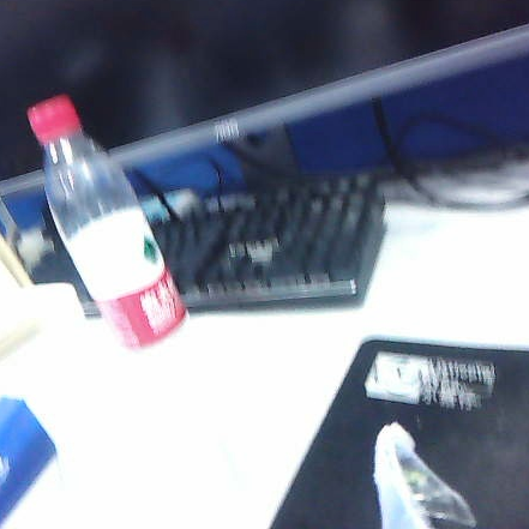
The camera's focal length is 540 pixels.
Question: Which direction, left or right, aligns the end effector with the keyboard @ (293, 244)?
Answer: My answer: right.

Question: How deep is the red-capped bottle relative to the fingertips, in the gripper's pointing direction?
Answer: Around 0.272 metres forward.

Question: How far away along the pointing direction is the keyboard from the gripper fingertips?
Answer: The keyboard: 0.339 metres.

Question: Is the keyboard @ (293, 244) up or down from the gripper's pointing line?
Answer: It's down.

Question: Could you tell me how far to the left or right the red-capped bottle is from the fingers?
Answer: Around 0.077 metres left.

